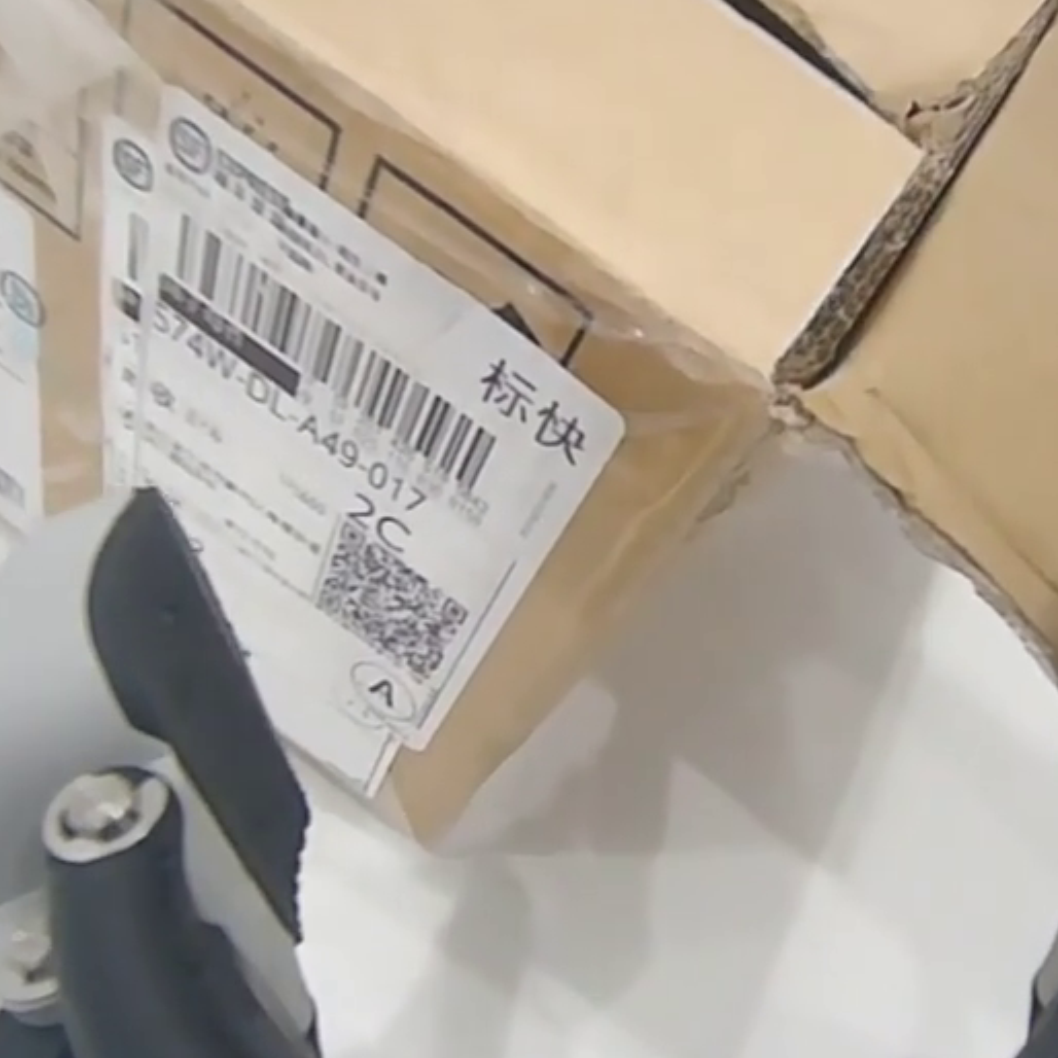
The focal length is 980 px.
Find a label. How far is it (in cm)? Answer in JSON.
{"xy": [373, 462], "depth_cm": 15.0}
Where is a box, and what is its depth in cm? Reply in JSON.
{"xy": [583, 114], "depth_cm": 12.7}
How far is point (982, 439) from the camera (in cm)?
13.7
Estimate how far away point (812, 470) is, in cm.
38.0
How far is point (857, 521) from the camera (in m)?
0.374
